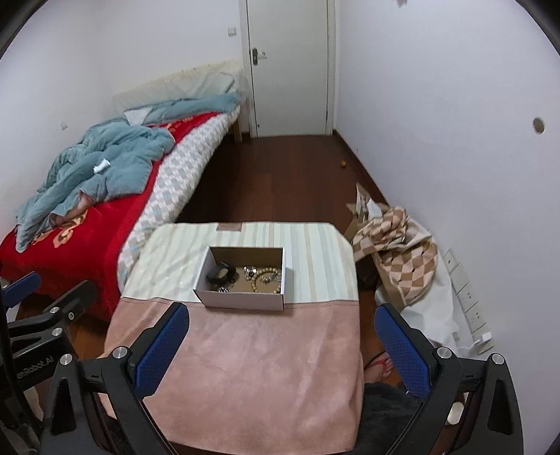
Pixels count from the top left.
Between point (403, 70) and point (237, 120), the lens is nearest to point (403, 70).
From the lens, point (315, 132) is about 97 inches away.
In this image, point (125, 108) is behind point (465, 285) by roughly 50 inches.
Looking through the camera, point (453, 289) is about 27 inches away.
